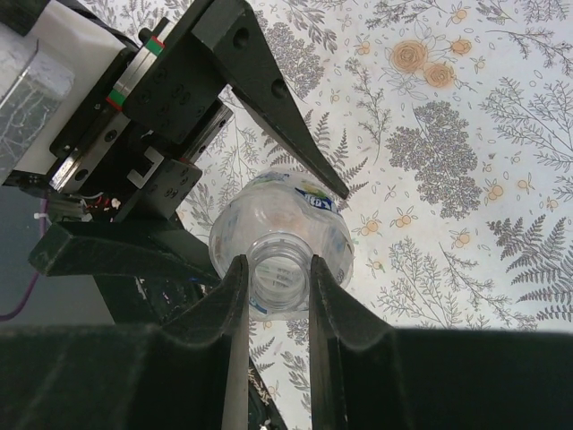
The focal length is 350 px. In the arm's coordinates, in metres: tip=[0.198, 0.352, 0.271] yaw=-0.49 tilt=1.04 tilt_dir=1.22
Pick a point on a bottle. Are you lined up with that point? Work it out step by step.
Bottle: pixel (283, 219)
Going straight down, the gripper lands at: (283, 264)
Gap right in the image ≈ -0.001 m
Gap up in the image ≈ 0.020 m
Image right, in the arm's axes = (cos(yaw), sin(yaw)) = (cos(-0.49), sin(-0.49)) = (0.882, -0.471)
Image up, in the arm's axes = (-sin(yaw), cos(yaw)) = (0.471, 0.882)
Move = gap right * image right + gap up * image up = -0.001 * (0.882, -0.471) + 0.020 * (0.471, 0.882) = (0.009, 0.018) m
Goal = tip + move = (0.198, 0.352) + (0.009, 0.018) = (0.207, 0.370) m
Distance to move = sqrt(0.009^2 + 0.018^2) = 0.02012 m
Lined up (within 0.02 m)? 0.02012 >= 0.02, so no
